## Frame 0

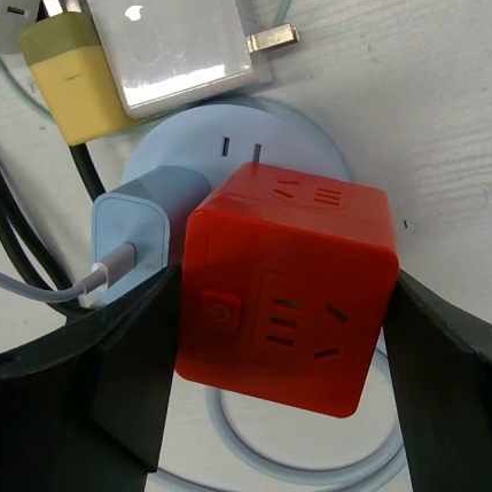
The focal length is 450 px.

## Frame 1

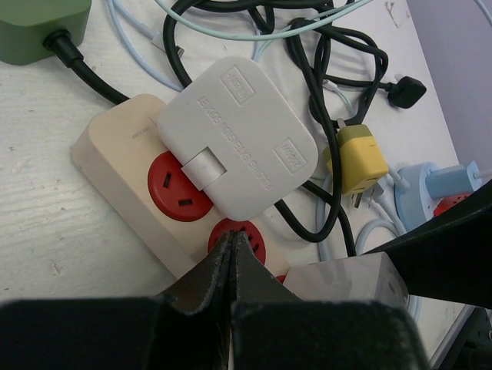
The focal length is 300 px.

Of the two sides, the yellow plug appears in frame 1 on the right.
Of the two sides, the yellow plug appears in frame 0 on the left.
